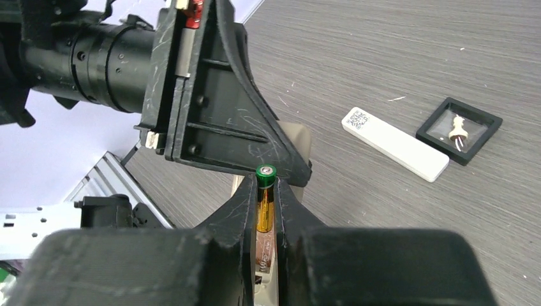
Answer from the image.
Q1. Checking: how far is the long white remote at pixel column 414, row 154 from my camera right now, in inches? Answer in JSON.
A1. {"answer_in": 13.9}

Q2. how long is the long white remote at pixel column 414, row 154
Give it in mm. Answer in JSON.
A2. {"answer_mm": 149}

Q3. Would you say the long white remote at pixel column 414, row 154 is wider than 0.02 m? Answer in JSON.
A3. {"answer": true}

